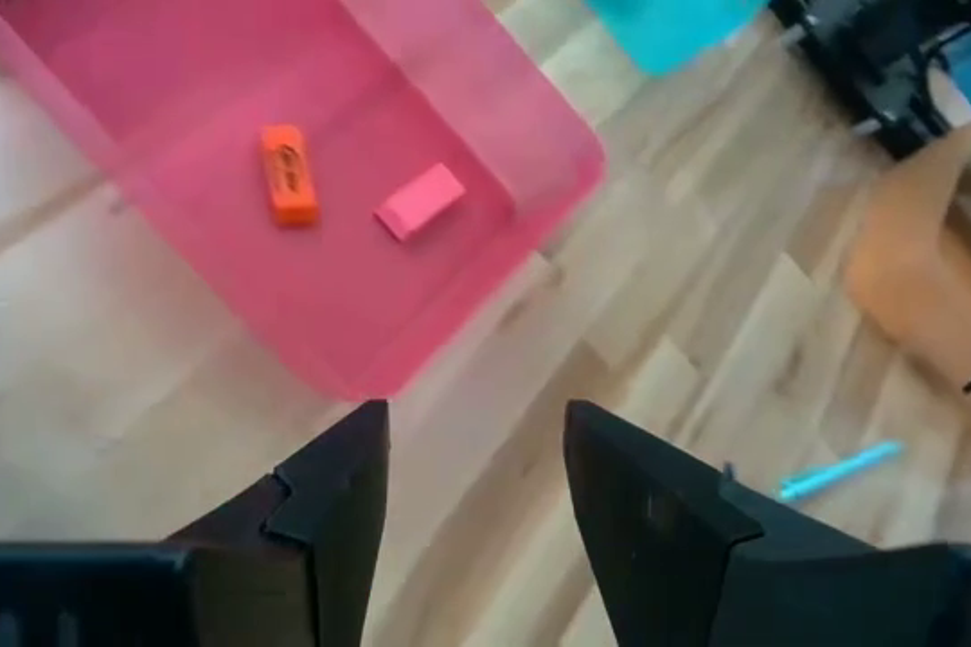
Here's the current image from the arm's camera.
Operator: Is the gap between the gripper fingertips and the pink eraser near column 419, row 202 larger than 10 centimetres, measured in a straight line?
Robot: yes
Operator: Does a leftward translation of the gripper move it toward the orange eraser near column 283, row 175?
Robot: yes
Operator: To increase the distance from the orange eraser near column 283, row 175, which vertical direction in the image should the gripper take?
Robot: down
